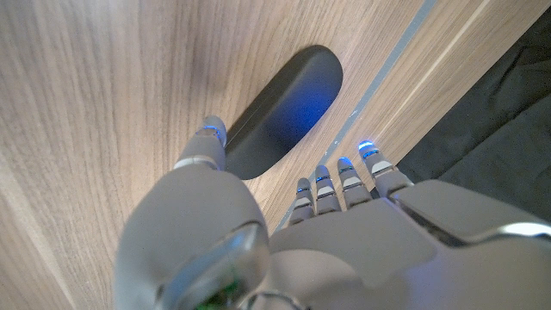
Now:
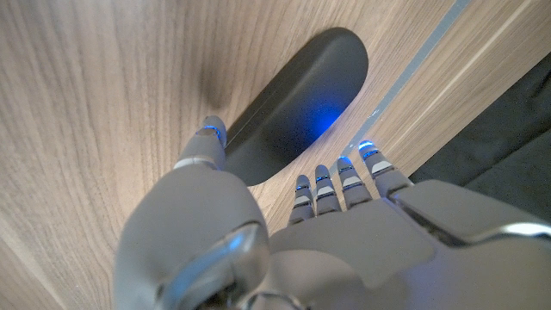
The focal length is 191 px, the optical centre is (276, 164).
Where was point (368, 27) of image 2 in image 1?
[341, 43]
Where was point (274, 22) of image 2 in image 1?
[265, 42]
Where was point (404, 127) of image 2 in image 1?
[381, 124]
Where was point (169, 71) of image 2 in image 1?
[180, 84]
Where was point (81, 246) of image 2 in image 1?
[95, 241]
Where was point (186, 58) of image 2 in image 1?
[194, 73]
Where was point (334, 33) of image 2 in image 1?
[313, 50]
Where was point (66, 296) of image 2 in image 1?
[76, 293]
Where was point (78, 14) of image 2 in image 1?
[113, 43]
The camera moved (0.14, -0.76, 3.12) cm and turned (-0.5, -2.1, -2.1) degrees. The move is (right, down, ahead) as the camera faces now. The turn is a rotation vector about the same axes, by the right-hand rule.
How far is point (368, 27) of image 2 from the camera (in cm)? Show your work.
In image 1: (341, 43)
Lens distortion: small, but non-square pixels can throw off triangulation
Depth by eye ≈ 15.8 cm
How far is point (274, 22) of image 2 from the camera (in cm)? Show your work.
In image 1: (265, 42)
Lens distortion: small, but non-square pixels can throw off triangulation
Depth by eye ≈ 13.2 cm
